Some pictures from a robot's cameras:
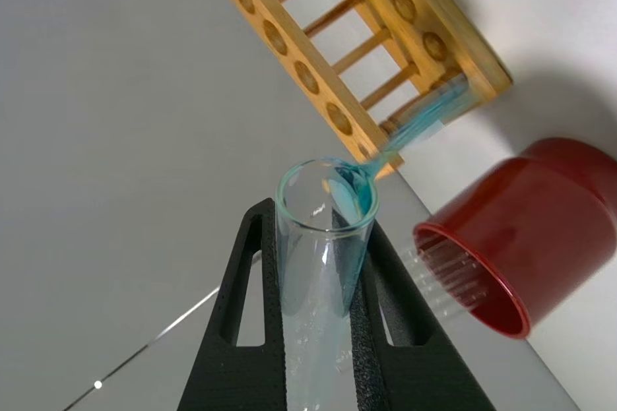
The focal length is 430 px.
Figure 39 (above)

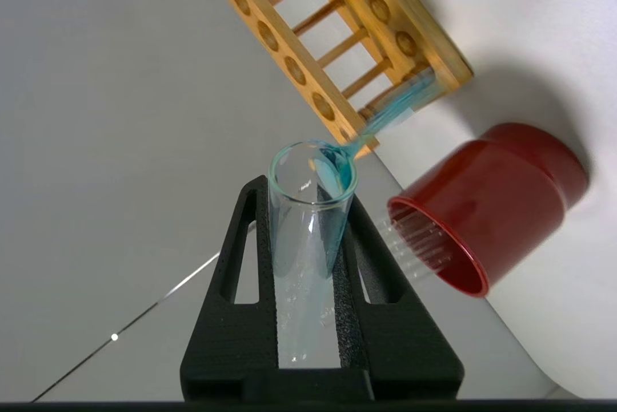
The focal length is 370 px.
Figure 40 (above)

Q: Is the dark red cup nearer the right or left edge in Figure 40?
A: Right.
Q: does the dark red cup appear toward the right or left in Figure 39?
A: Right.
